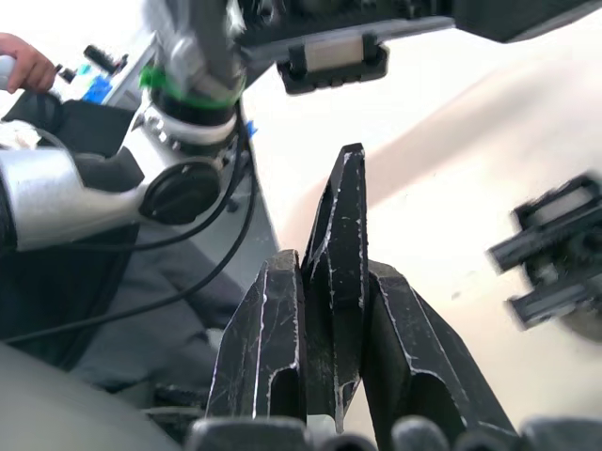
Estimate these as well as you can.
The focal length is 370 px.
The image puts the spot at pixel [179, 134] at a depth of 25.5 cm.
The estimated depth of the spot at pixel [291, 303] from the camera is 6.7 cm.
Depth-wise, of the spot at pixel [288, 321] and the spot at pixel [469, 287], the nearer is the spot at pixel [288, 321].
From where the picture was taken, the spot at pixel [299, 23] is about 10.6 cm away.
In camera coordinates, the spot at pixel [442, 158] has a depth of 29.7 cm.
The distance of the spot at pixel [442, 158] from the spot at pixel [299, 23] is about 22.1 cm.
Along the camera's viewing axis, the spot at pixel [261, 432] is 4.8 cm out.
